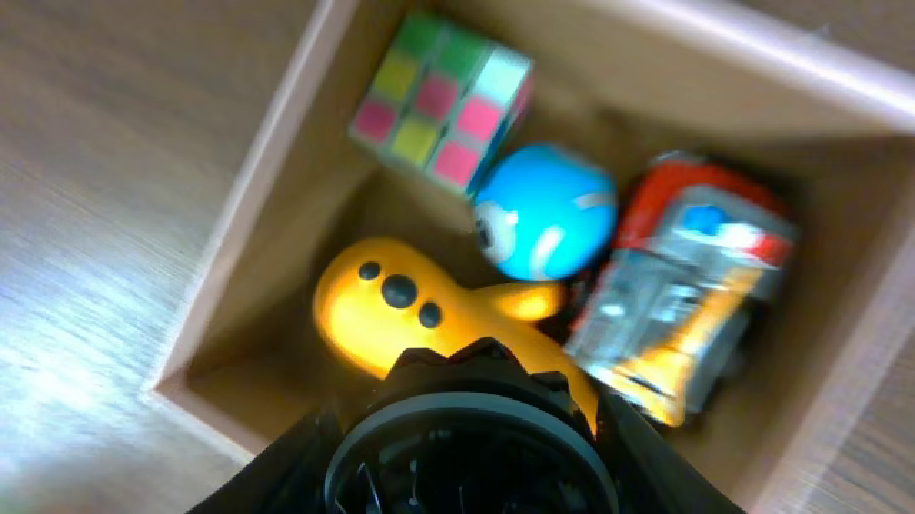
Q: Provide the 3D position vector of the yellow toy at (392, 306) in the camera's frame, axes x right, y down, z forward, in millimetres.
A: (-23, 19, 176)
Q: What translation vector, in millimetres, points from the camera to the blue ball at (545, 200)? Axes: x right, y down, z forward.
A: (35, -21, 179)
